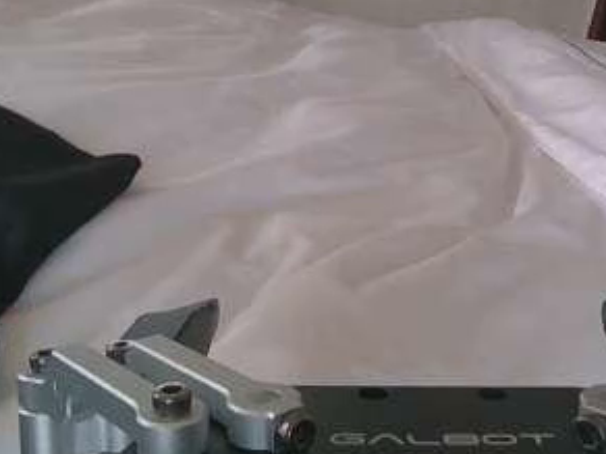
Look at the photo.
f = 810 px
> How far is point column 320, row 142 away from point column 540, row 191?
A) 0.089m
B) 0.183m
B
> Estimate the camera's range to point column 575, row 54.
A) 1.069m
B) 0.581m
A
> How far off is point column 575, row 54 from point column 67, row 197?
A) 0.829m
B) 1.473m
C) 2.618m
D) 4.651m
A
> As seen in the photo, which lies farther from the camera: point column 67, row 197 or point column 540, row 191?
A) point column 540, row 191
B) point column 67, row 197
A
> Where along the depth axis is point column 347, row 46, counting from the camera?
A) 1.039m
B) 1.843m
A
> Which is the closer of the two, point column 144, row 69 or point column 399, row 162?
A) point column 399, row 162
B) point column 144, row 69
A
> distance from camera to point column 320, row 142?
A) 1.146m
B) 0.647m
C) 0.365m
B
